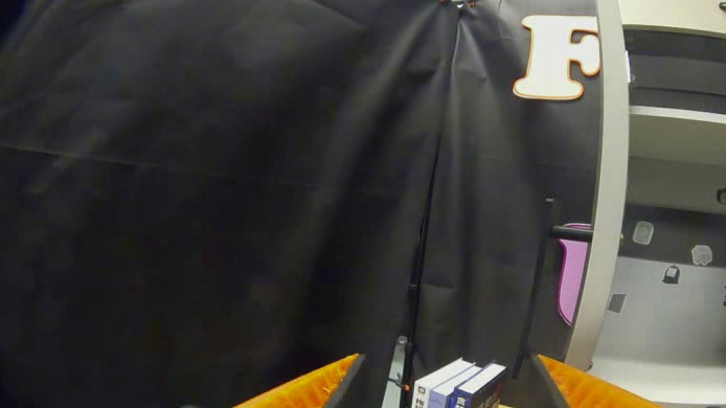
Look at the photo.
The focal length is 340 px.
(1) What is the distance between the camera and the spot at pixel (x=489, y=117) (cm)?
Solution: 69.8 cm, roughly.
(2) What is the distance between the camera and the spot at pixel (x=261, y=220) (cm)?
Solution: 48.7 cm, roughly.
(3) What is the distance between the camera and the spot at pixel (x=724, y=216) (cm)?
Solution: 32.9 cm, roughly.
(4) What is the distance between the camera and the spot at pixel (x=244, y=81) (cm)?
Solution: 42.2 cm, roughly.
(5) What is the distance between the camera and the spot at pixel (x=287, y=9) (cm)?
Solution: 43.1 cm, roughly.
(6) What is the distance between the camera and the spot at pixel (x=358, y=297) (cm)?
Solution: 64.7 cm, roughly.
